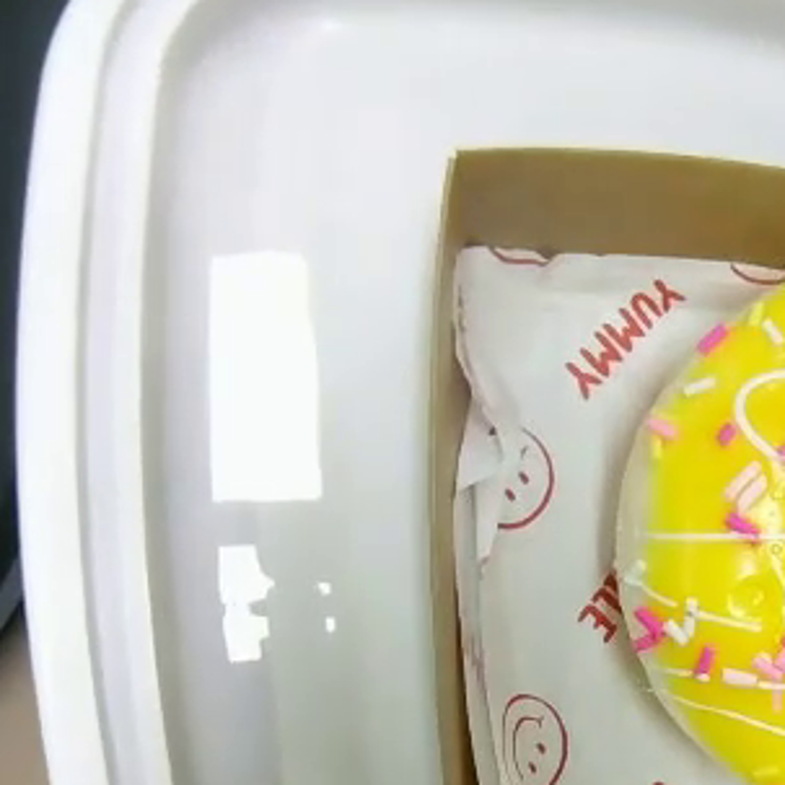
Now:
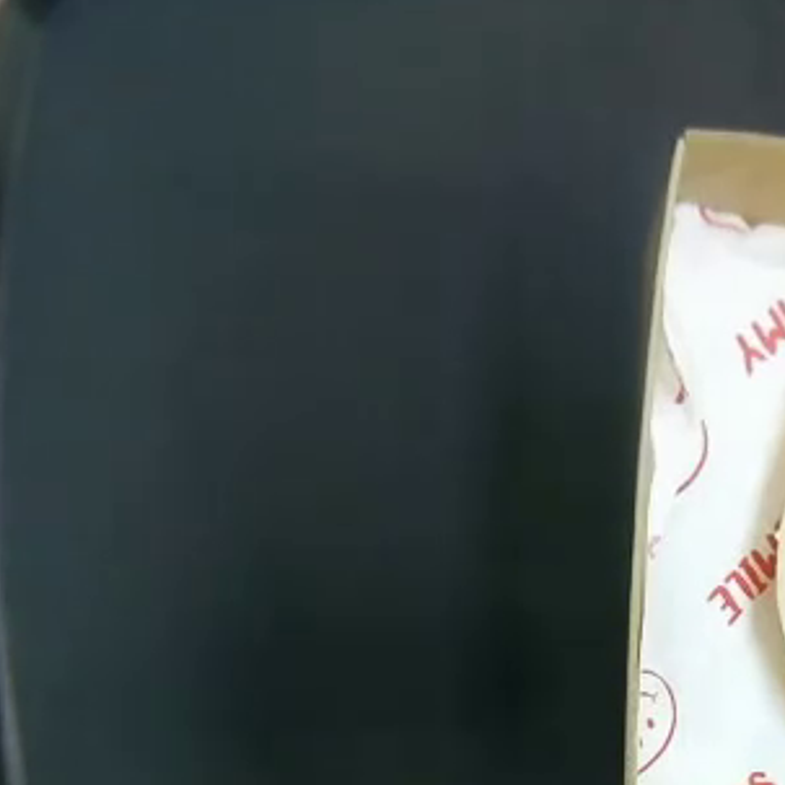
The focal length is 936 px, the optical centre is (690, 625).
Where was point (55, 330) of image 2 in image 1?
out of view
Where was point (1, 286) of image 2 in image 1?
out of view
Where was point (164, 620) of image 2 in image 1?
out of view
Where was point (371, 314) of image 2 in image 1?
out of view
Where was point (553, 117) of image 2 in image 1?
out of view
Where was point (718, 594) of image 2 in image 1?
moved
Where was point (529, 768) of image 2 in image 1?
out of view
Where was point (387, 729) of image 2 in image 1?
out of view
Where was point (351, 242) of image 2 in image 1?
out of view
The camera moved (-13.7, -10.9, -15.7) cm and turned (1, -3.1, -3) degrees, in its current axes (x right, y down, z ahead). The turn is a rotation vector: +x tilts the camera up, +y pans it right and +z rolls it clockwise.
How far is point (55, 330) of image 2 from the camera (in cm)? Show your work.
Match in image 1: out of view, so can't triangulate
Depth ≈ 20.1 cm
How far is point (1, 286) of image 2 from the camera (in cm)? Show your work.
Match in image 1: out of view, so can't triangulate
Depth ≈ 19.4 cm
